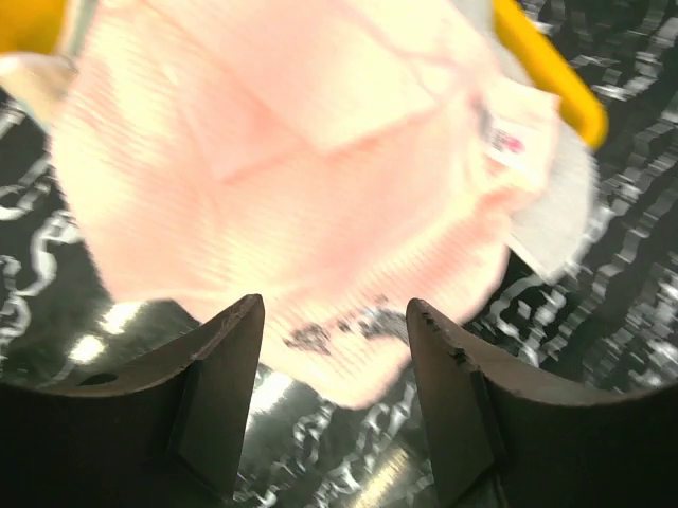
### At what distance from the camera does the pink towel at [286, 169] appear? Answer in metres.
Roughly 0.198 m.

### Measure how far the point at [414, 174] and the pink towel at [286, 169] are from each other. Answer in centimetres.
I'd say 6.7 cm.

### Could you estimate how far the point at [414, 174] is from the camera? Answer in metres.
The depth is 0.216 m.

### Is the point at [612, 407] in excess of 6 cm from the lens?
No.

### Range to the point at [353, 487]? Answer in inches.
I'd estimate 12.8 in.

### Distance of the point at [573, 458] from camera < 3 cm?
No.

